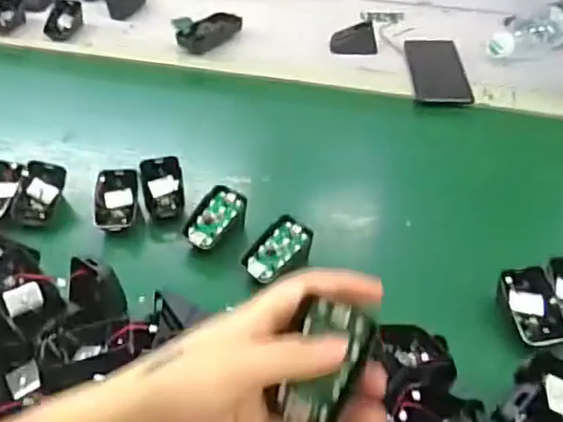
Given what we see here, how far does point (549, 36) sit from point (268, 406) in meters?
0.781

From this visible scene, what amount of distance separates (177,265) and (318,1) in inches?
24.68

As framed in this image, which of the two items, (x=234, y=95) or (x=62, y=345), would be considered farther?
(x=234, y=95)

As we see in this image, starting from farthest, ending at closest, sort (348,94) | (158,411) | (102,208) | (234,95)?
(234,95)
(348,94)
(102,208)
(158,411)

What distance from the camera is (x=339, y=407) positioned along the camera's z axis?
1.018 ft

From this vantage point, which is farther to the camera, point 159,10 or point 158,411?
point 159,10

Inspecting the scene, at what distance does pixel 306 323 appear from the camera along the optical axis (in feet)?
1.048

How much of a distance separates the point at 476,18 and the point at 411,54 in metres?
0.153

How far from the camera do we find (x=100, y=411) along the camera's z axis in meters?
0.270

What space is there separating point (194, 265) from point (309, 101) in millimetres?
440

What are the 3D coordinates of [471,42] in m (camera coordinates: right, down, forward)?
(0.287, -0.256, 0.931)

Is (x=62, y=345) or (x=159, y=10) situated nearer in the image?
(x=62, y=345)

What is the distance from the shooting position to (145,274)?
612 millimetres

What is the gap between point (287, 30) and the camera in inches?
37.83

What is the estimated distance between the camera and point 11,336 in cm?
46.0

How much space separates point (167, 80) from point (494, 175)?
1.851 ft

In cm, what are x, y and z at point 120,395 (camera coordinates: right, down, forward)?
(-7.3, 8.4, 27.3)

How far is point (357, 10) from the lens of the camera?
1.027 m

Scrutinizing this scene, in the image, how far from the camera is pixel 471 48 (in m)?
0.926

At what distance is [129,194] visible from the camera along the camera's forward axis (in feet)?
2.098

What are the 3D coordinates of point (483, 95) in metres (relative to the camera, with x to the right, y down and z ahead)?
(0.266, -0.153, 0.816)

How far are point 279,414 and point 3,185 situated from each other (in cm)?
47.3

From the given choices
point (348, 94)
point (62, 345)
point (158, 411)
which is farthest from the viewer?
point (348, 94)
